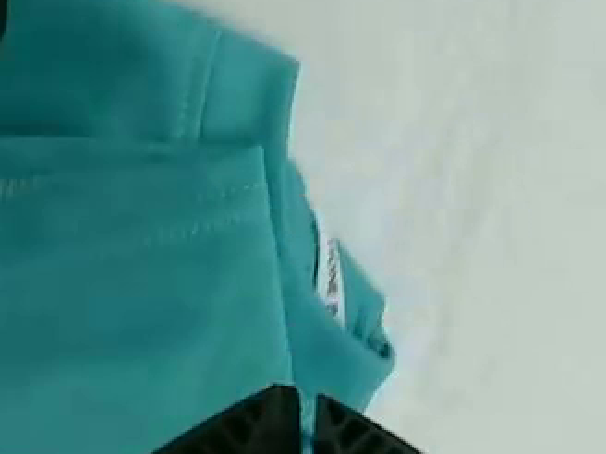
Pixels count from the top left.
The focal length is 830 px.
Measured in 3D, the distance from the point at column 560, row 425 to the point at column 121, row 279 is 12.1 cm.
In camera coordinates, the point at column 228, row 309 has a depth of 20.0 cm.
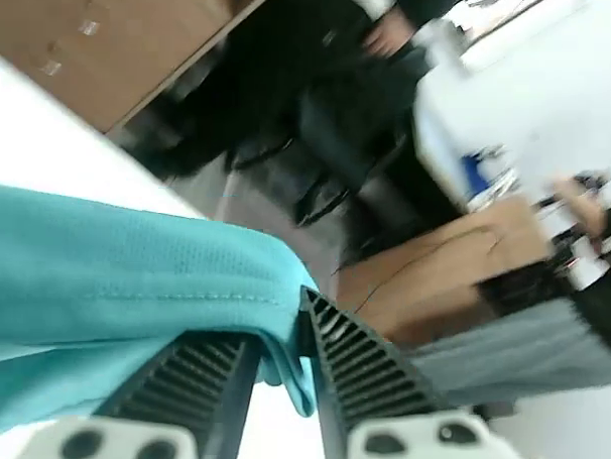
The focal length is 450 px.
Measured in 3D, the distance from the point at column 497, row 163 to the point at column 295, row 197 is 117.5 cm.
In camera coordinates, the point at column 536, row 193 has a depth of 267.7 cm.
